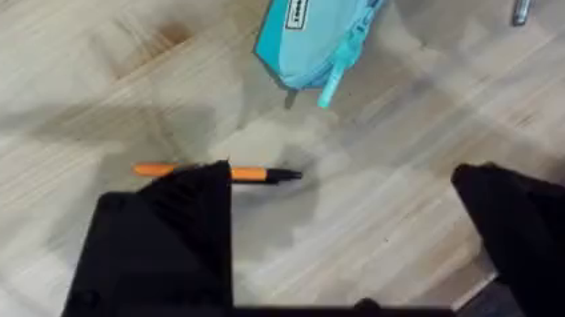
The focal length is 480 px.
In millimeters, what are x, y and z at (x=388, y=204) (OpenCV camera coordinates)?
(100, 43, 478)

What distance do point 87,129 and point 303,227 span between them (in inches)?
8.19

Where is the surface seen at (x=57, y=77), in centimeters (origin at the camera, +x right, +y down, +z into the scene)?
(-18.1, -6.5, 37.4)

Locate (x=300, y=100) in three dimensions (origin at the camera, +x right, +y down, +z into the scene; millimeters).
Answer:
(16, -53, 446)

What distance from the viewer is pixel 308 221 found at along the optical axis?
0.451 meters

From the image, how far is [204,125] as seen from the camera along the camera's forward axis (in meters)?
0.416

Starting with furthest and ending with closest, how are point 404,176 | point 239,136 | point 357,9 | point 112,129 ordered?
point 404,176
point 239,136
point 112,129
point 357,9

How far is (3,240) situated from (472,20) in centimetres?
47.9

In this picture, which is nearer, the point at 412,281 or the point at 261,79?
the point at 261,79

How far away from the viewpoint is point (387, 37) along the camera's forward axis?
0.474 meters

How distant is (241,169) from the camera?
42.2 cm

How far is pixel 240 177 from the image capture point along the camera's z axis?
0.419m

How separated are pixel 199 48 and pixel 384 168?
208 millimetres

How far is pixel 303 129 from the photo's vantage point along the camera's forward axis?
1.467 feet

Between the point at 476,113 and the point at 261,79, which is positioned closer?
the point at 261,79

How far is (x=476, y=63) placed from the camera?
509mm

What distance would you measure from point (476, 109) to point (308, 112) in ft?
0.595

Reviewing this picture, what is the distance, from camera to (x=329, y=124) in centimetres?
45.6

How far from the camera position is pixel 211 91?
1.368 feet

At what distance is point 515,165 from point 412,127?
12.5cm

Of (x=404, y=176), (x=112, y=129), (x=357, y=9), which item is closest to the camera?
(x=357, y=9)

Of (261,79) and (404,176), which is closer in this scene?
(261,79)

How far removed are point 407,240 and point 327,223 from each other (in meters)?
0.085
